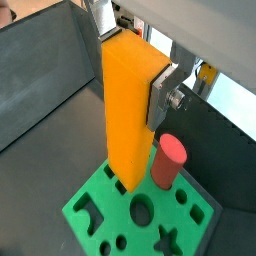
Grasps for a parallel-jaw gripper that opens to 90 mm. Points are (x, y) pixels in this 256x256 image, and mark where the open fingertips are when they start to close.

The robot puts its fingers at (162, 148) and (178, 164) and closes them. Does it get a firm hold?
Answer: No

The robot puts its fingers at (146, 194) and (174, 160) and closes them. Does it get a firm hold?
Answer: No

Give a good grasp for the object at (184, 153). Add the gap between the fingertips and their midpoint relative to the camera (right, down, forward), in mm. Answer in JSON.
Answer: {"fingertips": [[149, 142], [191, 171]], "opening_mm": 88, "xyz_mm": [87, 42, 305]}

